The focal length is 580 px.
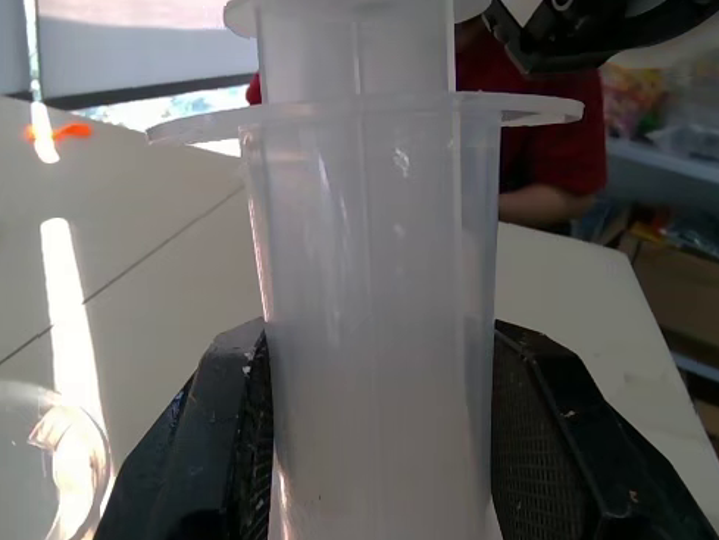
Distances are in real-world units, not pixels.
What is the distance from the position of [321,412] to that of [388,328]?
0.054ft

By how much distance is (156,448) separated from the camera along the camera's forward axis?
0.065 m

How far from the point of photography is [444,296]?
0.081 meters

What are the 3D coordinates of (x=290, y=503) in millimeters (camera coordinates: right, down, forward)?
(-11, 39, 94)

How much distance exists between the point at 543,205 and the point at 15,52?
0.898m

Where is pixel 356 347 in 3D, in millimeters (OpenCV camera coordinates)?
(-1, 11, 81)

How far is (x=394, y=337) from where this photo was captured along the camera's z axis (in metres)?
0.081

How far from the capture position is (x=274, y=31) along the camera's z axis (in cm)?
8.1

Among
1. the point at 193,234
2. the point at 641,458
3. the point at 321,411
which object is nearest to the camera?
the point at 641,458

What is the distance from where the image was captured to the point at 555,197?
95.7 centimetres

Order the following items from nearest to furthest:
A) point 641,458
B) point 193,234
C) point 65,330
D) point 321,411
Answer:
point 641,458
point 321,411
point 65,330
point 193,234

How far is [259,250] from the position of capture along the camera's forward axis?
0.284ft

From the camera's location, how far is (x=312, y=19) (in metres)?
0.078

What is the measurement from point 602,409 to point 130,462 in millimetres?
55

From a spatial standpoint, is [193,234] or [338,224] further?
[193,234]

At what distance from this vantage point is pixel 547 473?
68 mm

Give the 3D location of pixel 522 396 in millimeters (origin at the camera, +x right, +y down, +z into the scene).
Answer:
(22, 17, 78)

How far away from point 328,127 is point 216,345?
0.117 ft

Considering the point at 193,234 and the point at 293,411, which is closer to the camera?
the point at 293,411

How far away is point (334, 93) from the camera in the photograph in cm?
8.0

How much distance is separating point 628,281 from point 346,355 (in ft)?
1.783

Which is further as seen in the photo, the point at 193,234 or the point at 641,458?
the point at 193,234

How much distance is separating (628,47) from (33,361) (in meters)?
0.314
